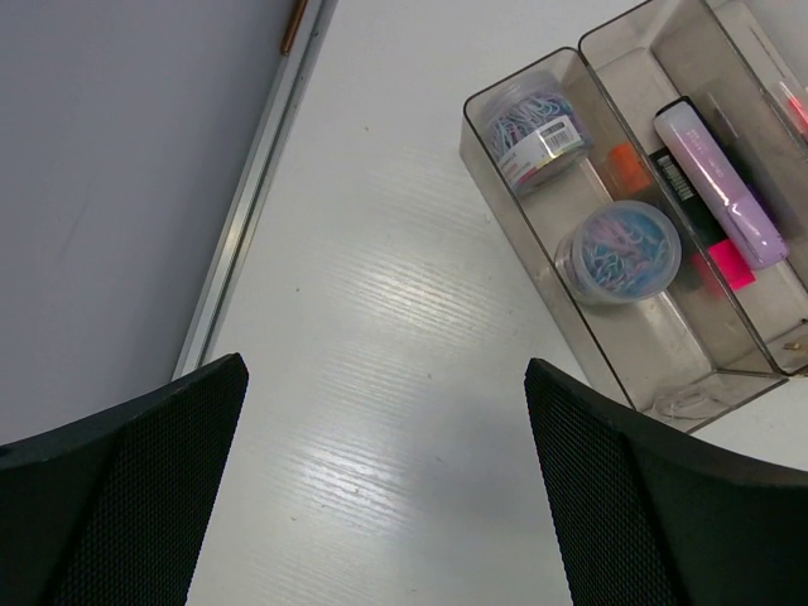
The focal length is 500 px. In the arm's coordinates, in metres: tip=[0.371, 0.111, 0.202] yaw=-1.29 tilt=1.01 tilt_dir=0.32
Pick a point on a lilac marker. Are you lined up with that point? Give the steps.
Lilac marker: pixel (683, 131)
Where the gripper would land if lowered straight down: (412, 368)
Offset right in the image ≈ 0.176 m
Offset up in the image ≈ 0.154 m
Image right, in the arm's axes = (cos(yaw), sin(yaw)) = (cos(-1.29), sin(-1.29)) = (0.277, -0.961)
Image up, in the arm's axes = (-sin(yaw), cos(yaw)) = (0.961, 0.277)
Move = offset right × image right + offset up × image up = 0.176 × (0.277, -0.961) + 0.154 × (0.961, 0.277) = (0.197, -0.126) m
New position = tip + move = (0.371, 0.111) + (0.197, -0.126) = (0.568, -0.015) m
Distance to move = √(0.197² + (-0.126)²) = 0.234 m
Lined up (within 0.02 m)? 0.234 ≥ 0.02, so no
